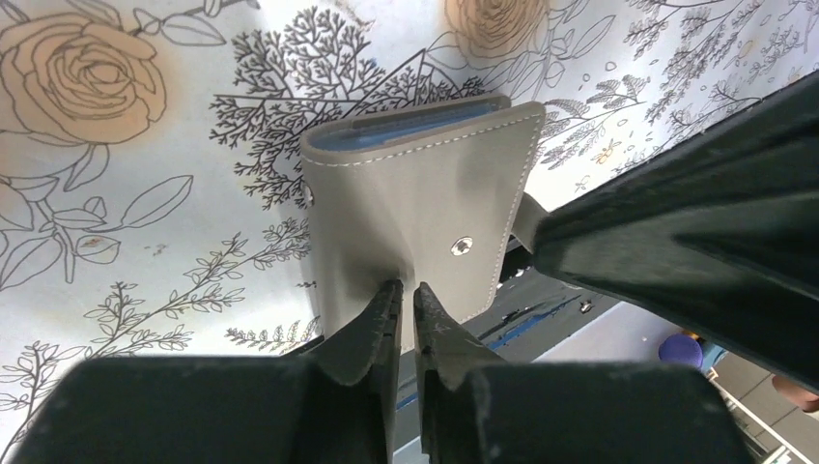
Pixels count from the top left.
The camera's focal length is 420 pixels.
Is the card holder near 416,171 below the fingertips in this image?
No.

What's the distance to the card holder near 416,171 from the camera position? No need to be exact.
5 inches.

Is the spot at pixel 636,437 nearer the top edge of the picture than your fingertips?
No.

